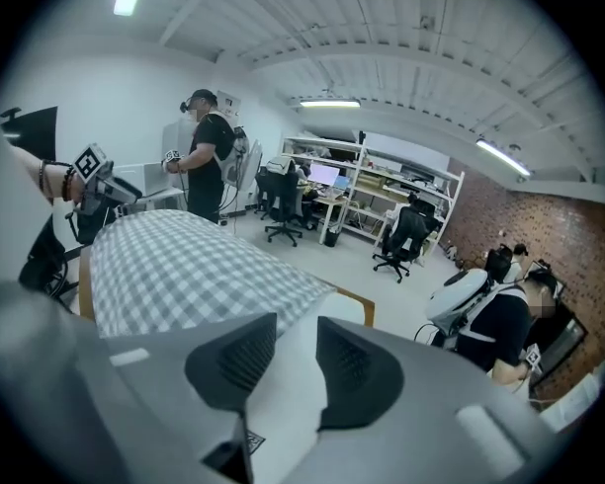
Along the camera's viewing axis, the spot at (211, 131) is 69.3 centimetres out.
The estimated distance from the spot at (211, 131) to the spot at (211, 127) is 2.6 centimetres.
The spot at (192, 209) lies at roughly 93.0 centimetres from the camera.
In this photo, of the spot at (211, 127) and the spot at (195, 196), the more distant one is the spot at (195, 196).
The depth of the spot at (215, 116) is 68.1 centimetres.
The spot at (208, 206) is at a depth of 95.7 centimetres.
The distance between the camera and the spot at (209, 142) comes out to 71.4 centimetres.
